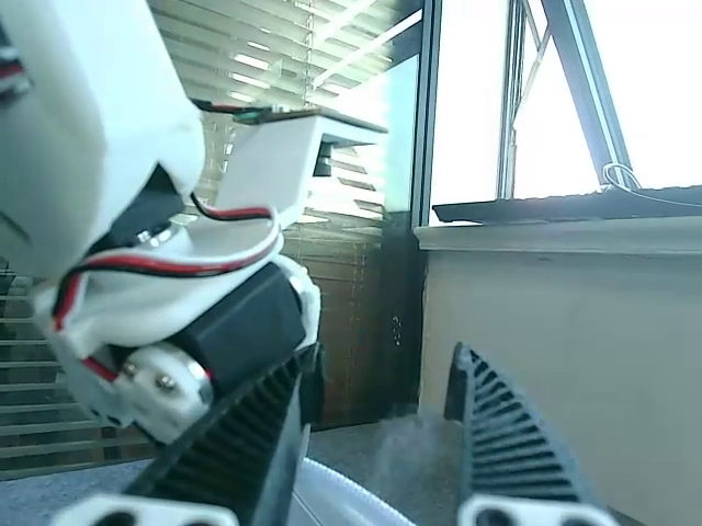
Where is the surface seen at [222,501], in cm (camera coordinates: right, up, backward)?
(-2.2, -3.8, -7.9)

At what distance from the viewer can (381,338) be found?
0.739 metres

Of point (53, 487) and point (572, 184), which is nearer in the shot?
point (53, 487)

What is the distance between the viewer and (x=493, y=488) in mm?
81

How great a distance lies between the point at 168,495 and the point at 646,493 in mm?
499

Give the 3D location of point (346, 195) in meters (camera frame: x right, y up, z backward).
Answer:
(-0.025, 0.099, -0.713)

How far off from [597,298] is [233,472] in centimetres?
48.3

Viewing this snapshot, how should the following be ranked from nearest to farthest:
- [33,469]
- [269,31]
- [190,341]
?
[190,341], [33,469], [269,31]

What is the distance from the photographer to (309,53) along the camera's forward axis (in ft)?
2.214

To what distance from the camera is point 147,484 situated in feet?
0.256

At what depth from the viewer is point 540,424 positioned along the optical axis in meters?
0.095

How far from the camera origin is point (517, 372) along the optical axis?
0.581 metres

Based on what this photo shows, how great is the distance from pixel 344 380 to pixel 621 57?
704mm

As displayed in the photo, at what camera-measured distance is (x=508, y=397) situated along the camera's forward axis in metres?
0.104

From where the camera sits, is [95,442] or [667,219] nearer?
[667,219]

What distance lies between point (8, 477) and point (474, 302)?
551 mm

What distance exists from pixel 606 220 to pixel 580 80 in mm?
524

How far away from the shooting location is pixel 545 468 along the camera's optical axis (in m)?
0.085

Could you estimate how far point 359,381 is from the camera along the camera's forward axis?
2.390 ft

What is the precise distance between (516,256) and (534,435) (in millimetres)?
518

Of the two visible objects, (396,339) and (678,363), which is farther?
(396,339)

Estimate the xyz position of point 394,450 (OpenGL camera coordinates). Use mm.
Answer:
(37, -222, -586)

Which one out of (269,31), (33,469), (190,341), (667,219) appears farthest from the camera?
(269,31)
